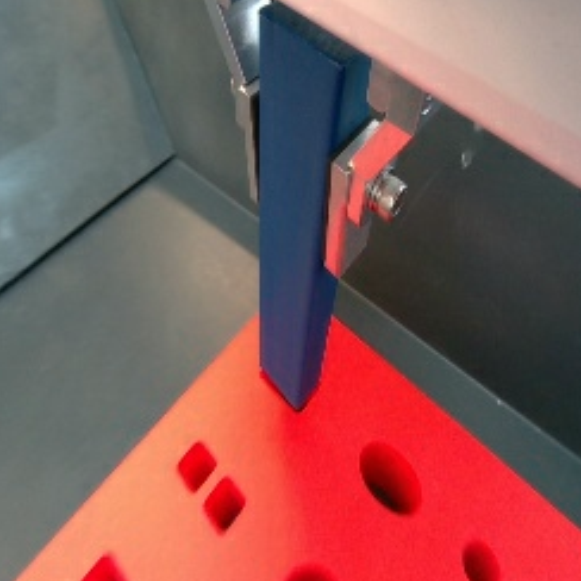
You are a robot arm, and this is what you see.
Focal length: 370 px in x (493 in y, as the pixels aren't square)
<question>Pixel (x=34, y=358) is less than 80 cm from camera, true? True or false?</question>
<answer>true</answer>
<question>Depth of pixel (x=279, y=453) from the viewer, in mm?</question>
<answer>Its depth is about 219 mm.</answer>
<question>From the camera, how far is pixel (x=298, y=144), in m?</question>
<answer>0.122 m or so.</answer>
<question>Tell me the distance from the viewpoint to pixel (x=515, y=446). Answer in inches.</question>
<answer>It's about 10.5 in away.</answer>
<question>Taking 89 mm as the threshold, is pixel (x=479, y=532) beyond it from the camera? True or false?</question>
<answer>true</answer>
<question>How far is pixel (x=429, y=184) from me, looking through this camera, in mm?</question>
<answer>About 273 mm from the camera.</answer>
